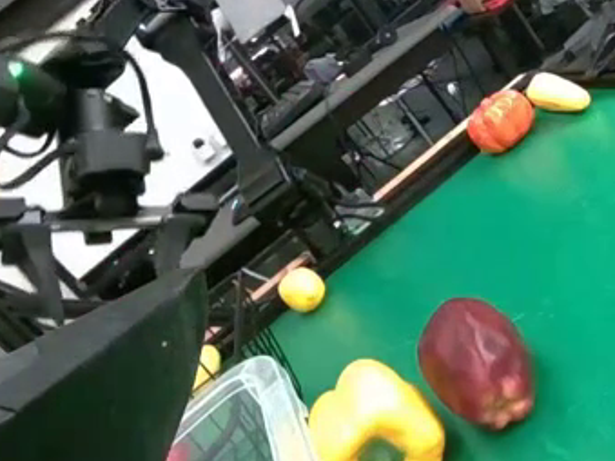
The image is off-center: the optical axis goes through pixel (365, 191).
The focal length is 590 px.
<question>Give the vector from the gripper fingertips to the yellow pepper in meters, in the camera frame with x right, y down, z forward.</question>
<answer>(-0.011, 0.113, 0.215)</answer>
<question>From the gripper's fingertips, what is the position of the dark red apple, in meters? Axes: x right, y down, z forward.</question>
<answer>(0.045, 0.079, 0.219)</answer>
